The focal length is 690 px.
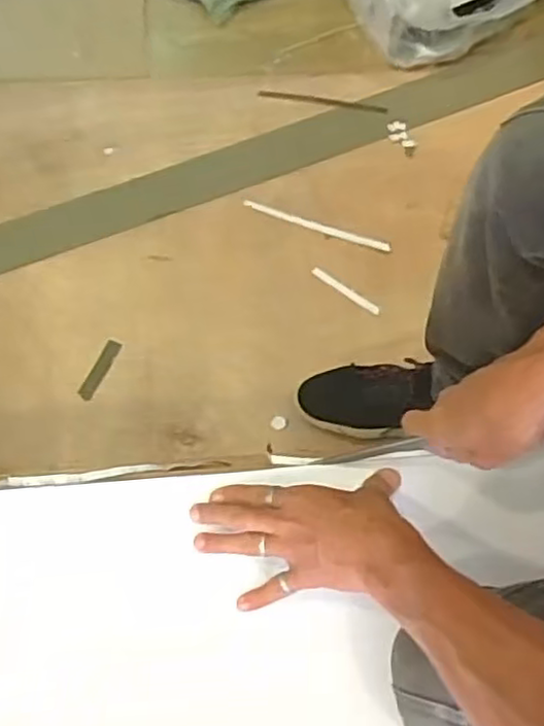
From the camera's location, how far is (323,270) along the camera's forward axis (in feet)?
3.407

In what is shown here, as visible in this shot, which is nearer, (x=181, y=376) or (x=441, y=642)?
(x=441, y=642)

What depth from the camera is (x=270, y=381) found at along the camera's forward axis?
984 millimetres

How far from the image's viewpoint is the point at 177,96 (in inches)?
44.62

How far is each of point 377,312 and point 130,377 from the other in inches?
14.59

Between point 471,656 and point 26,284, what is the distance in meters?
0.883

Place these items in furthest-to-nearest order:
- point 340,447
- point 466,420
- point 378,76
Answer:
point 378,76
point 340,447
point 466,420

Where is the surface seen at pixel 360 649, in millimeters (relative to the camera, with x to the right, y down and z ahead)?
(71, 230, 548)

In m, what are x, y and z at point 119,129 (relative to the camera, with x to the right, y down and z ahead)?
(-0.245, -0.373, 1.103)

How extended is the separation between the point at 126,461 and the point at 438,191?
0.627 metres

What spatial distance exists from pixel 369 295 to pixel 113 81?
55.1 centimetres

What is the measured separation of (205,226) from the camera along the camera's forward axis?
41.43 inches

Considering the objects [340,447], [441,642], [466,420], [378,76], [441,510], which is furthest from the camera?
[378,76]

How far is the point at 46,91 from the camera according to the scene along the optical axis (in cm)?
110.5

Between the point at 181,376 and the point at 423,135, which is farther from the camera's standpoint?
the point at 423,135

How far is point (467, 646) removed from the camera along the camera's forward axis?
0.331 metres

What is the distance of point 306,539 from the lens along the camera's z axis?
49.9cm

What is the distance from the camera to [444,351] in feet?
2.555

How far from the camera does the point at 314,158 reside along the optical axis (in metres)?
1.125

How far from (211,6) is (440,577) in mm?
1100

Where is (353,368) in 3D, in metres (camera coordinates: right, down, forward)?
(0.113, 0.007, 0.954)

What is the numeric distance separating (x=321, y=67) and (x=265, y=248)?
363mm
